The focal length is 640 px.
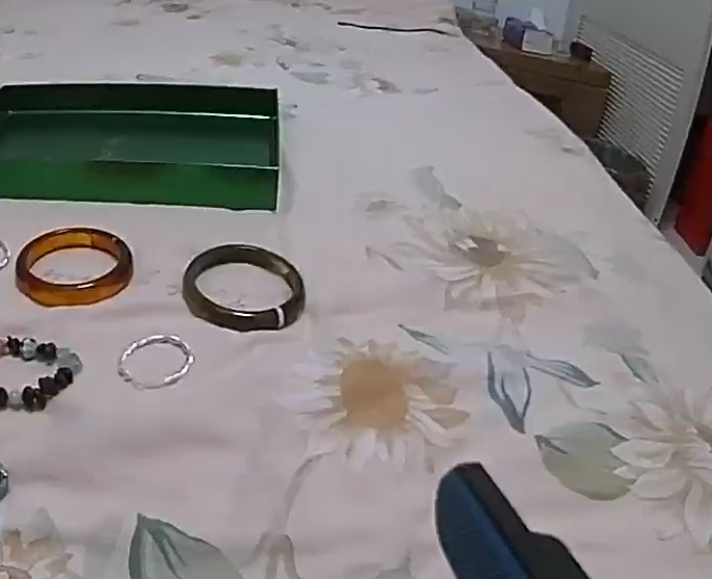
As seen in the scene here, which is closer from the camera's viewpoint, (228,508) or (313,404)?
(228,508)

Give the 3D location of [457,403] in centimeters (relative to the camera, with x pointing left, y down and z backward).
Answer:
(-5.5, 5.9, -33.1)

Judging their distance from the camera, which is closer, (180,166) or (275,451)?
(275,451)

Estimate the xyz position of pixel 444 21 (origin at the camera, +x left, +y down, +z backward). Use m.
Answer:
(-0.220, -0.596, -1.348)

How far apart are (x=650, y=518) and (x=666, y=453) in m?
0.049

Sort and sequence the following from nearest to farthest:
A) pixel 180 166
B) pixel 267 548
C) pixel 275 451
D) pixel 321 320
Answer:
pixel 267 548 → pixel 275 451 → pixel 321 320 → pixel 180 166

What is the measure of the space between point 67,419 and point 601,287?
14.58 inches

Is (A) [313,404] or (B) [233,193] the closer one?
(A) [313,404]

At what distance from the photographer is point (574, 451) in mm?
309

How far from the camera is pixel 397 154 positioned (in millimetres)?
603

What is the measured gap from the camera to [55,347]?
320 millimetres

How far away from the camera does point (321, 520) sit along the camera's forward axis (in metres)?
0.261

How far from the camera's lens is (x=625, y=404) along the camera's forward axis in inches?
13.51

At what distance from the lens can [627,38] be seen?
5.350 ft

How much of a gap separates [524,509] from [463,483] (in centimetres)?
19.4

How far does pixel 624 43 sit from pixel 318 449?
1.760 m

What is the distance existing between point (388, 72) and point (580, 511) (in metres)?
0.747

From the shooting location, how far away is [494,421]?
12.70 inches

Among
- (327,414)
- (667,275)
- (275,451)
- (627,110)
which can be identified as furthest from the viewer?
(627,110)

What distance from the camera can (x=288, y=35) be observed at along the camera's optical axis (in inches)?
40.03

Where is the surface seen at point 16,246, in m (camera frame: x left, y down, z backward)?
(0.230, -0.030, -0.392)

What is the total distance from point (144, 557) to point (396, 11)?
1.319 metres

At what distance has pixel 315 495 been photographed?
0.271m
